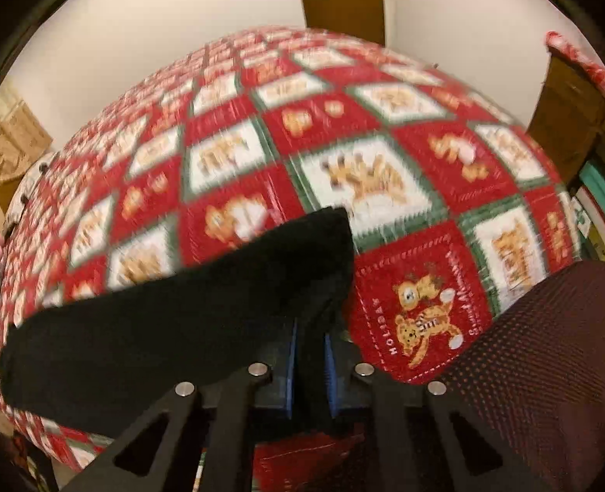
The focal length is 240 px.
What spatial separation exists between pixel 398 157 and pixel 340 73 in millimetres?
197

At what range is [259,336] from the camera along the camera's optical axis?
4.87 inches

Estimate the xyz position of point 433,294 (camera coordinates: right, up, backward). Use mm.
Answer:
(78, -28, -125)

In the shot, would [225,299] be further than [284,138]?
No

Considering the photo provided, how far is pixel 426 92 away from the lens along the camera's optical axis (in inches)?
8.66

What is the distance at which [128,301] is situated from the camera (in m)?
0.146

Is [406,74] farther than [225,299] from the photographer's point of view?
Yes

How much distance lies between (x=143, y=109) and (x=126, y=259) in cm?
44.5

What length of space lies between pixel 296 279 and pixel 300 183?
74 mm

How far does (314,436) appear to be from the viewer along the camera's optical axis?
10.4 centimetres

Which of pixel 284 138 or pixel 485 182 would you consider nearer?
pixel 485 182

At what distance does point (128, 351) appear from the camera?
0.421ft

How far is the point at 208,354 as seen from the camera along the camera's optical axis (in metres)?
0.123

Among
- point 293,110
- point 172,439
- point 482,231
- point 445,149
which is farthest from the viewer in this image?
point 293,110

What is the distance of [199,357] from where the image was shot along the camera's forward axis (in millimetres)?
123

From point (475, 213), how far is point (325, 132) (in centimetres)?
14.1

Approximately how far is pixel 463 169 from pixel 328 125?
125mm

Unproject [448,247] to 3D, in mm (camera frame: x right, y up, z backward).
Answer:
(94, 0, -133)

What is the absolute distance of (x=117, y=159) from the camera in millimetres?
286

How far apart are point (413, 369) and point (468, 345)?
1.51 inches

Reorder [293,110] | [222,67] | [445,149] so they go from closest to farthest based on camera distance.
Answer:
[445,149], [293,110], [222,67]

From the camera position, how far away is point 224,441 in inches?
1.69

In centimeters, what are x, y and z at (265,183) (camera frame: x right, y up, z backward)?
(-2.8, 4.8, -17.7)
